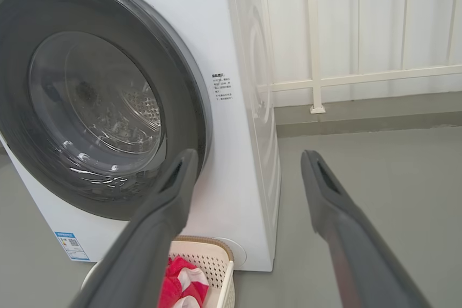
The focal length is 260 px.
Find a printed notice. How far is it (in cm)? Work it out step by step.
Pixel: (220, 80)
Edge pixels: (220, 73), (223, 100)
Span in the image = sqrt((223 - 220)^2 + (100 - 73)^2) = 27 px
Real span: about 4.7 cm
Depth = focal length * real span / span in the image = 260 * 4.7 / 27 = 45.3 cm
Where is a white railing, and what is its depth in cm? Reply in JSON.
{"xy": [318, 81], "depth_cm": 138.3}
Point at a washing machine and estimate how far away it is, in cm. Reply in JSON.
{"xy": [103, 14], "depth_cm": 41.7}
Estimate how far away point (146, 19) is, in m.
0.398
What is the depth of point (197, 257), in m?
0.643
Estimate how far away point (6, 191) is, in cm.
138.1
